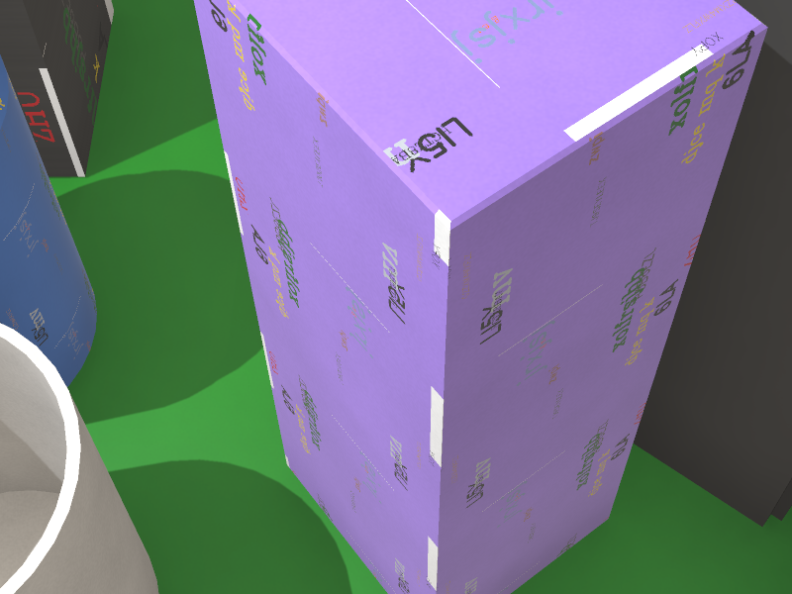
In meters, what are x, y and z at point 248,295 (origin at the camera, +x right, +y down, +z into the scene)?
(-0.048, 0.000, 0.423)

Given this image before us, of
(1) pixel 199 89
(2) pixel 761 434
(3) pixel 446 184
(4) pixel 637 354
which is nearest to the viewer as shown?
(3) pixel 446 184

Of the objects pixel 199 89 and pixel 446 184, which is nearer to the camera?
pixel 446 184

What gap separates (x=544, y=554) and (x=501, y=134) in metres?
0.19

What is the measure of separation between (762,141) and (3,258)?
0.636ft

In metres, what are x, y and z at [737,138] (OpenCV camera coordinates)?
(0.071, -0.033, 0.268)

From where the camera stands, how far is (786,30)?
0.785 ft

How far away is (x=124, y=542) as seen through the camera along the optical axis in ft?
1.06

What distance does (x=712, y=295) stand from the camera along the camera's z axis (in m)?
0.31

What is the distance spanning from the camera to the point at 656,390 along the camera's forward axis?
1.186 feet

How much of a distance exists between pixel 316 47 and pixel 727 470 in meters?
0.21

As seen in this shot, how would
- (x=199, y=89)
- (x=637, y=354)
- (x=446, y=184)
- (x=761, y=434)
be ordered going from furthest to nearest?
1. (x=199, y=89)
2. (x=761, y=434)
3. (x=637, y=354)
4. (x=446, y=184)

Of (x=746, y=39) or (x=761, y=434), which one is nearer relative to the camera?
(x=746, y=39)

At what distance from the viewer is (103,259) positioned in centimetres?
43.1

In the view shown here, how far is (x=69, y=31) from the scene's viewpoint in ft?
1.41

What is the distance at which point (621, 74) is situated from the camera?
0.659 ft

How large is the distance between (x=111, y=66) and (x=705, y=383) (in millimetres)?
255

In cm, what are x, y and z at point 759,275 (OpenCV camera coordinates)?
(8.3, -0.5, 29.6)

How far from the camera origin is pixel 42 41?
0.40 metres

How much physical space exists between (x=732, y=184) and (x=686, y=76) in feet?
0.28

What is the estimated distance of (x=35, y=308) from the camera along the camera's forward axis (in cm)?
36.2

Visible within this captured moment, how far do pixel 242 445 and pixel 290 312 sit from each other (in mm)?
117

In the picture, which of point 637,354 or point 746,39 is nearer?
point 746,39
